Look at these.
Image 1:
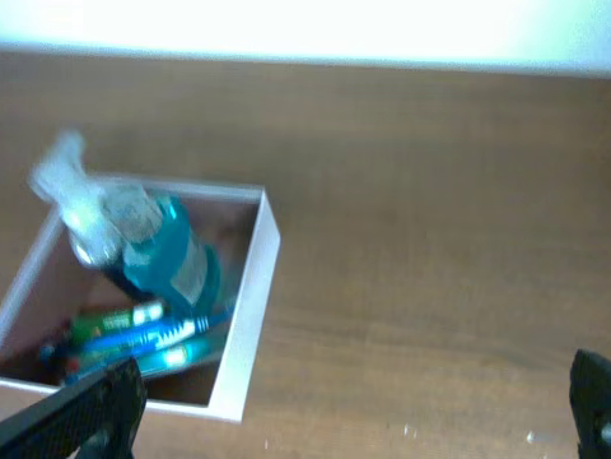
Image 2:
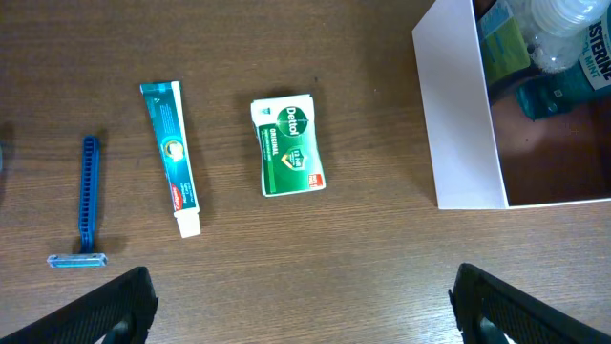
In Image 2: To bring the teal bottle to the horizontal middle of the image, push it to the left.
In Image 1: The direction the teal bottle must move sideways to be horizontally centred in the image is right.
